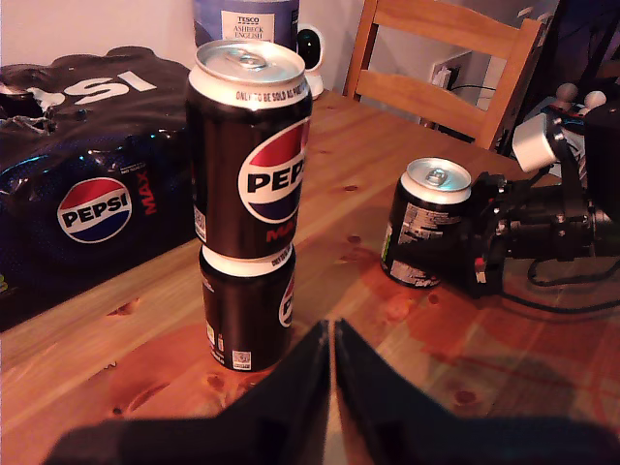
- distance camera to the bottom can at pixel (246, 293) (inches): 11
